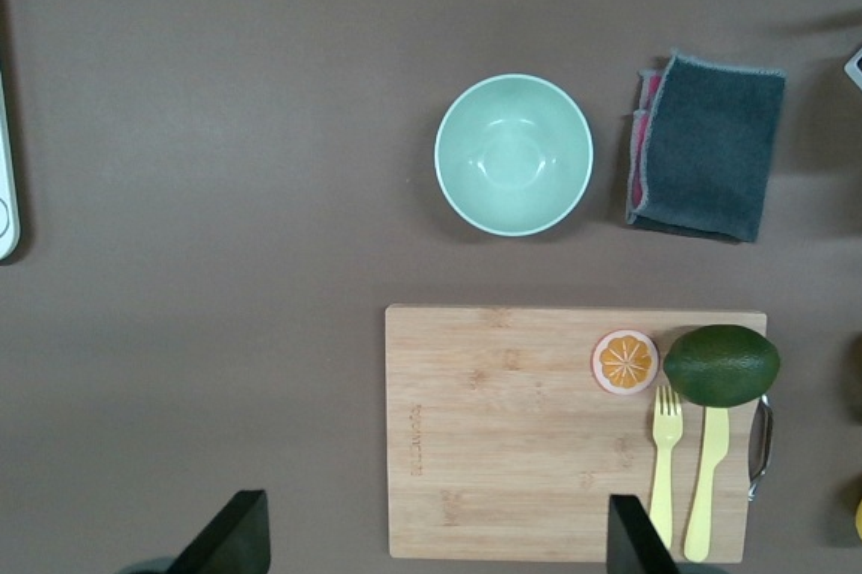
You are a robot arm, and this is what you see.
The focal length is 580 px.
What distance is the cutting board near (x=513, y=449) from the robot's fingertips, in millimetres? A rough figure will do. Don't use digits. Three hundred sixty-four millimetres
Q: lateral offset of the yellow fork near (x=668, y=422) from the end effector's fingertips. (Unit: millimetres) A rough figure will do. Don't use digits. Right: one hundred seventy-seven millimetres
The yellow fork near (x=668, y=422) — depth, in millimetres? A rough figure will do. Don't use digits. Five hundred three millimetres
How long is a straight line from the fingertips to the mint bowl near (x=513, y=142), in millimetres? A rough figure will do. Don't use digits. Three hundred sixty-four millimetres
